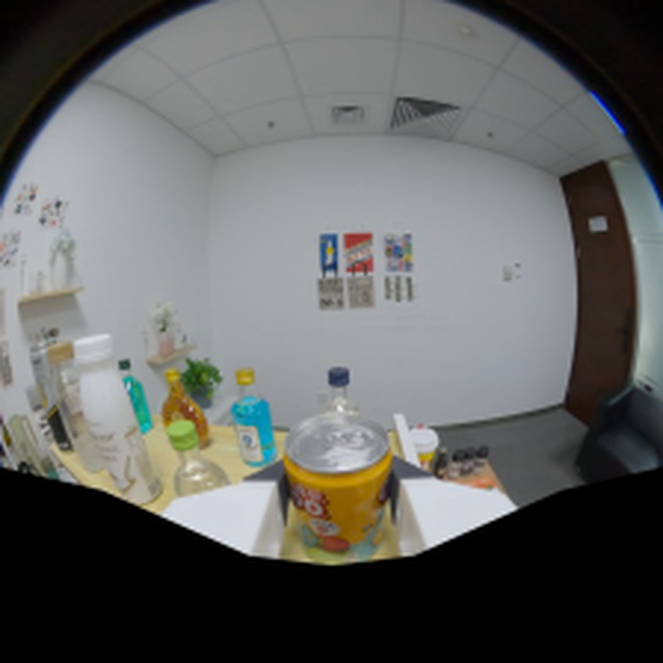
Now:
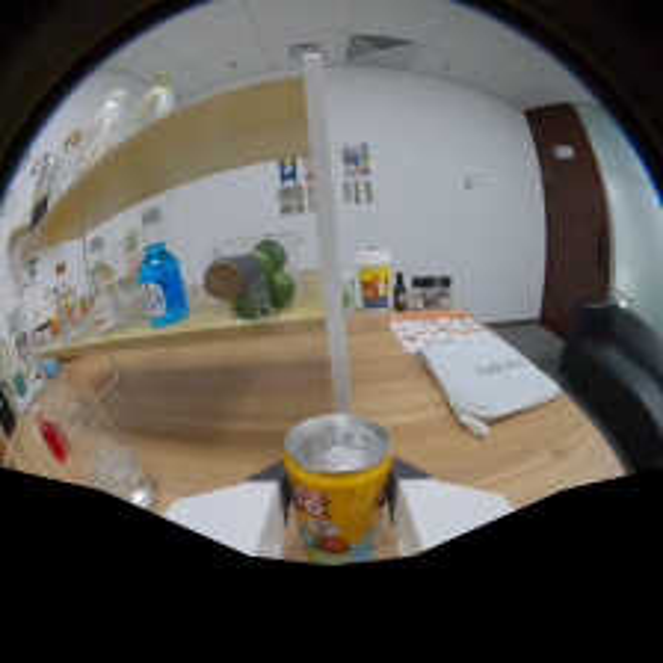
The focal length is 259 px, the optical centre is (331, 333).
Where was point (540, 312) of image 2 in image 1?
[565, 398]
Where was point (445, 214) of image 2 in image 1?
[483, 311]
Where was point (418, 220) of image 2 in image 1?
[457, 318]
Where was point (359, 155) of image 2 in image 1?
[402, 247]
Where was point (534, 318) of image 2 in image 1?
[559, 403]
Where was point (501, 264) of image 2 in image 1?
[533, 357]
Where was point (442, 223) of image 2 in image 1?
[479, 320]
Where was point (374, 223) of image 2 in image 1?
[413, 322]
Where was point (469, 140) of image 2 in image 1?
[509, 225]
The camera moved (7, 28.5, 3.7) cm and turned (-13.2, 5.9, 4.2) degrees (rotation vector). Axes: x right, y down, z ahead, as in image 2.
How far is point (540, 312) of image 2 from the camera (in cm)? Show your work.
Same point in image 1: (565, 398)
Lens distortion: too large to triangulate
Depth by eye ≈ 215.5 cm
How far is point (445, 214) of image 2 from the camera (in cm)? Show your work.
Same point in image 1: (483, 311)
Lens distortion: too large to triangulate
Depth by eye ≈ 179.8 cm
